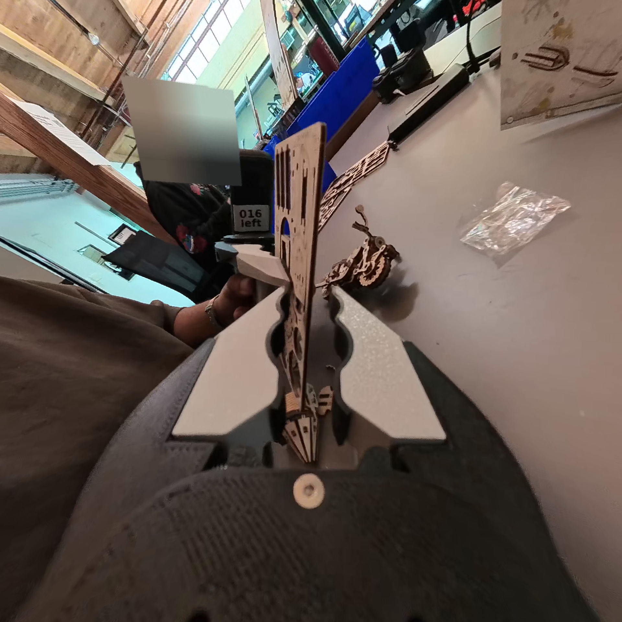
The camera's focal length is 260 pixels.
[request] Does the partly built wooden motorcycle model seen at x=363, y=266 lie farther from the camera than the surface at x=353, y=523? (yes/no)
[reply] yes
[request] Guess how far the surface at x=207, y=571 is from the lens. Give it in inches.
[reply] I'd say 1.6 in.
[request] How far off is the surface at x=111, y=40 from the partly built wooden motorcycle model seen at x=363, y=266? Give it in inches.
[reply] Looks like 255.1 in.
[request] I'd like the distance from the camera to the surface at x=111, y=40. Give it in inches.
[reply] Maybe 160.1 in.
